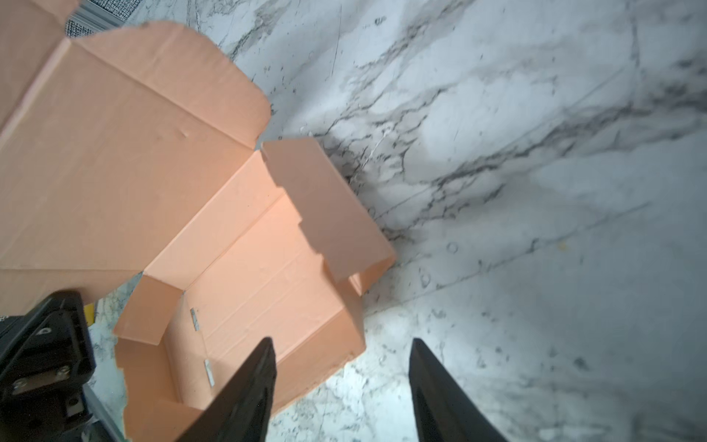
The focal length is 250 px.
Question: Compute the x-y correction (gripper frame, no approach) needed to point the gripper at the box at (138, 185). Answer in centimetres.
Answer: The gripper should go 12.7 centimetres left and 3.5 centimetres up.

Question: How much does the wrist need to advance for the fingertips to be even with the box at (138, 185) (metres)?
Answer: Approximately 0.079 metres.

